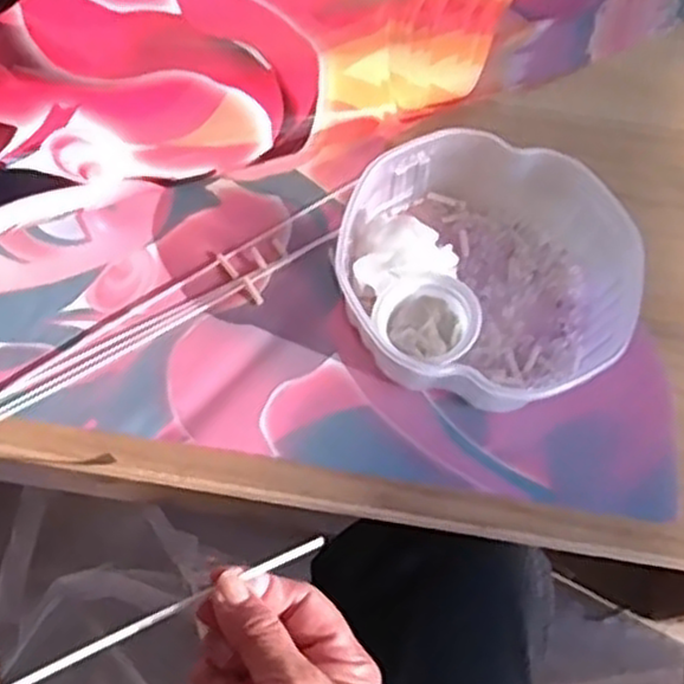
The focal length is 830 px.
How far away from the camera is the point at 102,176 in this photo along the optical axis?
1.474 feet

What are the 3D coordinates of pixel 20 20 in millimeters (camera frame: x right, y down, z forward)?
(-172, -171, 444)

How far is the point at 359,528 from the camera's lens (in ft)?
1.702

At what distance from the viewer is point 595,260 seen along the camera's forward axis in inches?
19.04

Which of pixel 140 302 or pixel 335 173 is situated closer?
pixel 140 302

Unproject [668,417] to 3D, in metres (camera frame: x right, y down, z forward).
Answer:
(0.177, 0.042, 0.464)

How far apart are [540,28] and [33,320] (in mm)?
383

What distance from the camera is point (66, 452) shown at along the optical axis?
41.1cm

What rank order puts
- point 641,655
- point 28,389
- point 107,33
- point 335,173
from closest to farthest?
point 28,389 < point 107,33 < point 335,173 < point 641,655

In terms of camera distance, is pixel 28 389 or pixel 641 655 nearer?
pixel 28 389

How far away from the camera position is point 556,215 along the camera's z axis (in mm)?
496

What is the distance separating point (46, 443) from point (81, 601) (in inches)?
19.44

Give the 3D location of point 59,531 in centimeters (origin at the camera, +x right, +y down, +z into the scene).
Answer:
(-31.3, 21.0, 88.3)

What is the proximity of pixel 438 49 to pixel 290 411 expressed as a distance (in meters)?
0.244

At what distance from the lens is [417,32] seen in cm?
52.4

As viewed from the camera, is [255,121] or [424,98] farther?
[424,98]

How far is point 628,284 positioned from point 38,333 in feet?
1.036

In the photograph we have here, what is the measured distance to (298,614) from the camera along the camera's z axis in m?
0.350

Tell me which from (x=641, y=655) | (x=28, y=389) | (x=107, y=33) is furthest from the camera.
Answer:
(x=641, y=655)

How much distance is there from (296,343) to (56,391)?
130 mm

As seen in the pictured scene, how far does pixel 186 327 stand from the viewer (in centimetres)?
44.9

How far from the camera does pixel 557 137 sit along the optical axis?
0.550 m

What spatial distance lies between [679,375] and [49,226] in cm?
36.3
